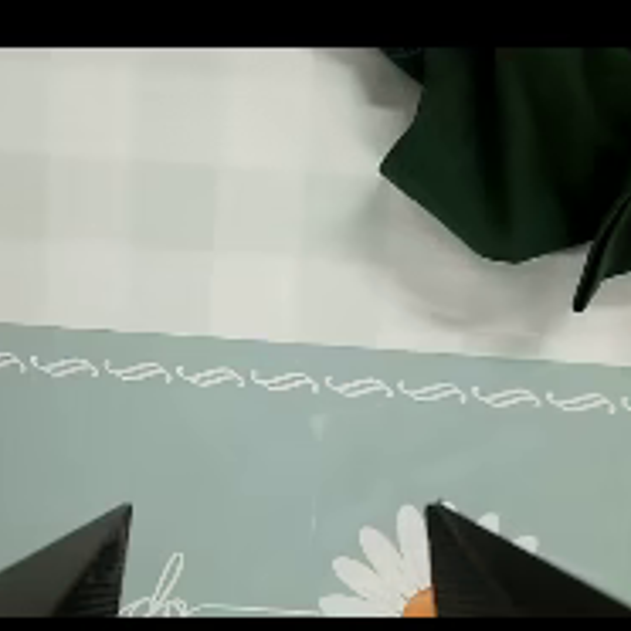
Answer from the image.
Guess how far the point at (x=259, y=496) is from the lens.
[A] 388 millimetres
[B] 575 millimetres

[A] 388 millimetres

In this photo, does the point at (x=205, y=313) lie less than 900 millimetres from the point the shot was taken from?
[A] Yes
[B] No

[A] Yes

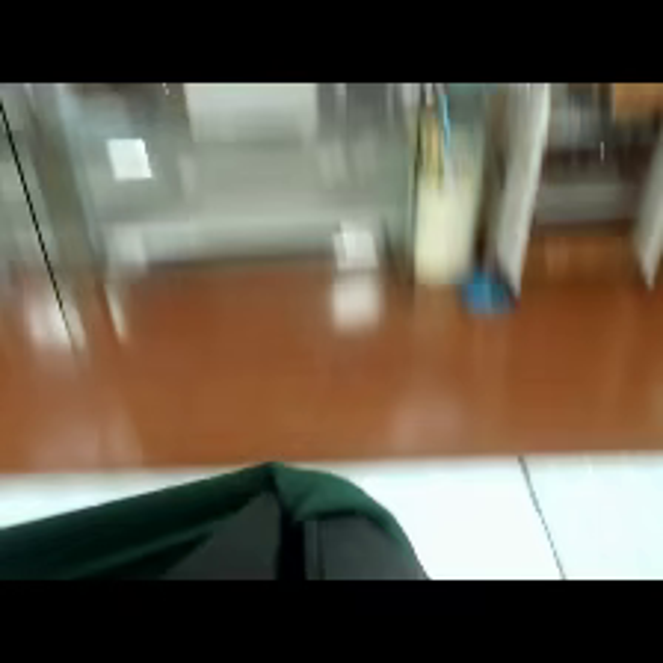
Guess how far the point at (x=602, y=261) is from the lens.
[A] 3605 millimetres
[B] 2075 millimetres
[C] 1195 millimetres

[C] 1195 millimetres

In this photo, does the point at (x=534, y=261) lie less than 2000 millimetres from the point the shot was taken from?
[A] Yes
[B] No

[A] Yes

